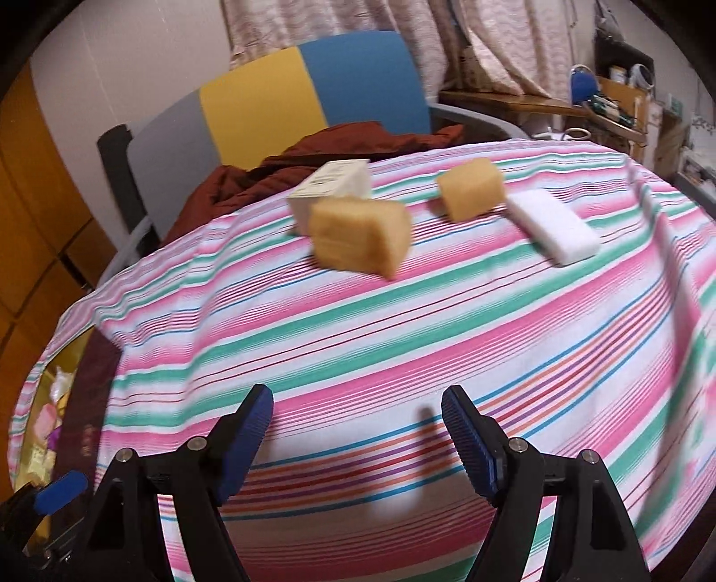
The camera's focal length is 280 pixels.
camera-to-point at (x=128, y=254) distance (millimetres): 650
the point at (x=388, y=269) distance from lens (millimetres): 205
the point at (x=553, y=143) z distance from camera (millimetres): 354
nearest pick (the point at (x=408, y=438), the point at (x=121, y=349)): point at (x=408, y=438)
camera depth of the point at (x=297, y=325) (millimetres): 197
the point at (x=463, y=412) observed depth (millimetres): 89
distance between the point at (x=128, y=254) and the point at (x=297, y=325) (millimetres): 850
